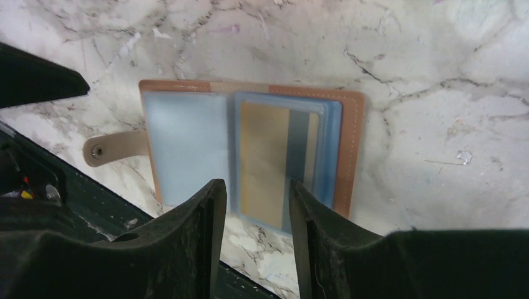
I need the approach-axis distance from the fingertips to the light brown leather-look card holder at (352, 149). Something like 1.8 cm.
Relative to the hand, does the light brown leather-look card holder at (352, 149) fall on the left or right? Looks like right.
